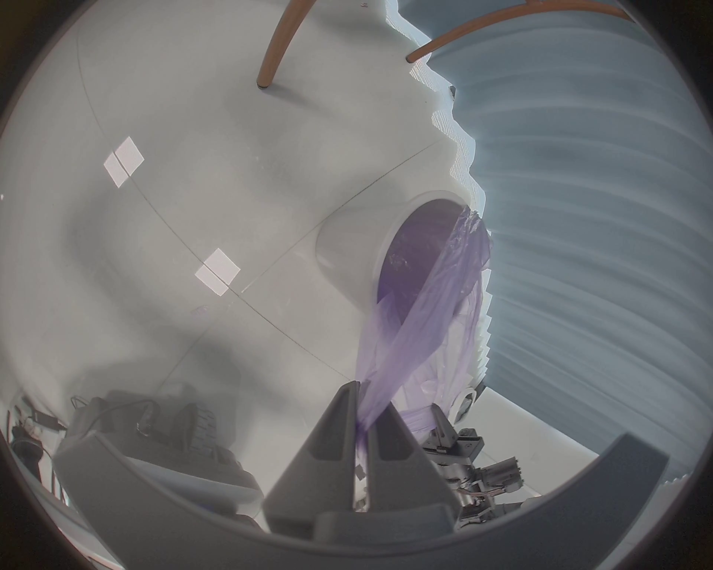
As seen in the photo, which lies farther from the camera: the point at (251, 257) or the point at (374, 147)? Reply in plain English.
Answer:
That's the point at (374, 147).
As seen in the photo, which lies farther from the camera: the point at (274, 223) or the point at (488, 380)? Reply in plain English.
Answer:
That's the point at (488, 380).
As seen in the photo, which lies farther from the camera: the point at (382, 174) or the point at (274, 238)? Reply in plain English.
Answer:
That's the point at (382, 174).
